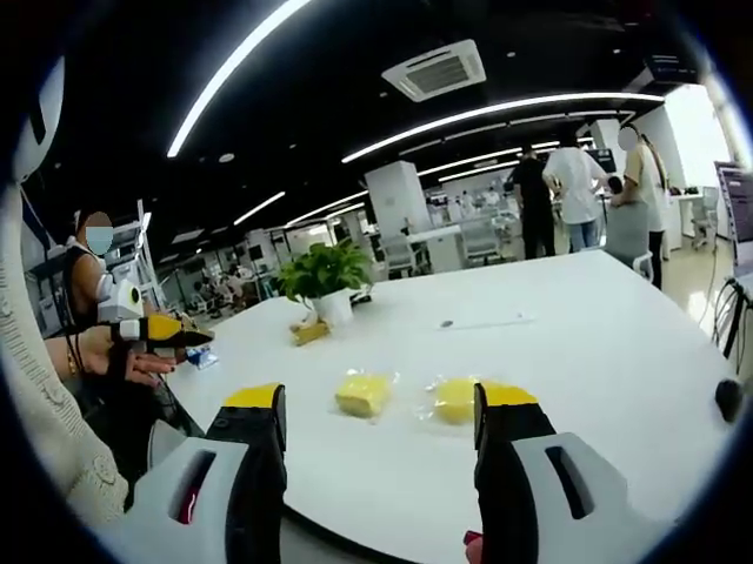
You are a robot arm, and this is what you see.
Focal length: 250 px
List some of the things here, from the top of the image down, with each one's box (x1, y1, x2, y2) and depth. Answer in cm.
gray office chair: [460, 220, 501, 263], 315.8 cm
gray office chair: [381, 235, 424, 276], 383.3 cm
green potted plant: [279, 241, 371, 324], 82.9 cm
blue plastic packet: [186, 345, 218, 370], 81.5 cm
yellow sponge: [335, 375, 389, 418], 41.6 cm
yellow sponge: [435, 377, 478, 424], 34.8 cm

